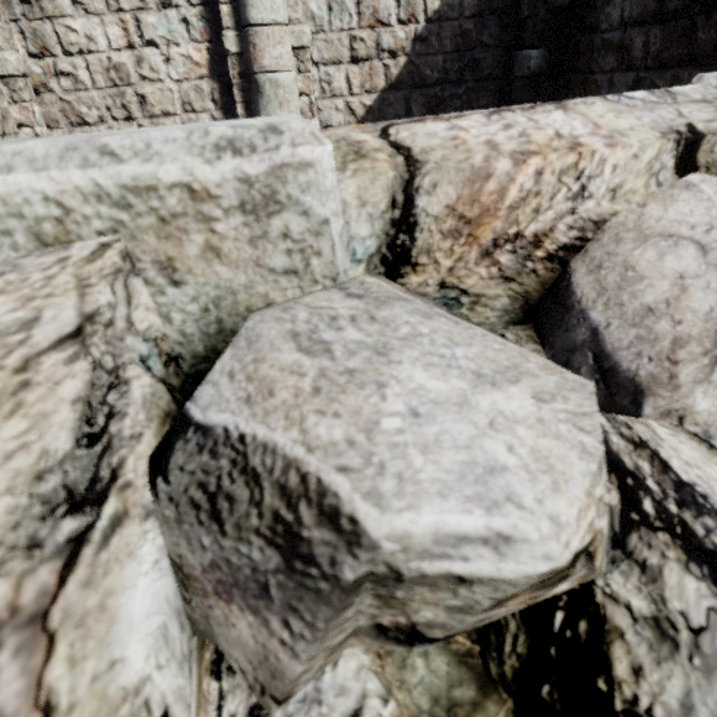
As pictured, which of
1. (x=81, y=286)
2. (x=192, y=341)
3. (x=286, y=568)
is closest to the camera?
(x=286, y=568)

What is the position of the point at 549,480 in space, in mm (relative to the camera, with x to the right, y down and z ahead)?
(150, 95, 358)

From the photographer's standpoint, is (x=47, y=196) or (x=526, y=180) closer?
(x=47, y=196)

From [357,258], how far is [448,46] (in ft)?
30.1

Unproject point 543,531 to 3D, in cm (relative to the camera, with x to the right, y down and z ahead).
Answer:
(13, 12, 33)

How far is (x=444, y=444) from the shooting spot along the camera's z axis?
1.20 feet

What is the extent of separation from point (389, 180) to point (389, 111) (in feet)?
29.0

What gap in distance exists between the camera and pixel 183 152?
0.50 meters

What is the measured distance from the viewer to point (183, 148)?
0.50 meters

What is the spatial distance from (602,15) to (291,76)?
15.2 ft

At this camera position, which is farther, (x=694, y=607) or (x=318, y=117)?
(x=318, y=117)

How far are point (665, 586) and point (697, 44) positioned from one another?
6726 mm

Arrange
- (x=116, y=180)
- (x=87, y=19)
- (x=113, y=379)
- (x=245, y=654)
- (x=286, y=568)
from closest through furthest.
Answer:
1. (x=286, y=568)
2. (x=245, y=654)
3. (x=113, y=379)
4. (x=116, y=180)
5. (x=87, y=19)

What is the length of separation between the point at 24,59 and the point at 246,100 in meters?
3.20

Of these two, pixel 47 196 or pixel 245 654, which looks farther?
pixel 47 196

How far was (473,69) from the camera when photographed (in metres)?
8.17

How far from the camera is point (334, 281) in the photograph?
0.58 metres

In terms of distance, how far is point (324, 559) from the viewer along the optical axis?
0.33 m

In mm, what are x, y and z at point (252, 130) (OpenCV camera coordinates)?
(-113, -247, 509)

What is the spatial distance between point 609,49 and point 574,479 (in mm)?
7978

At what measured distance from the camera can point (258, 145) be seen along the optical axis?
0.50 meters

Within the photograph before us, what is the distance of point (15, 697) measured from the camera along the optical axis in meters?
0.24

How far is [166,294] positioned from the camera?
559 millimetres
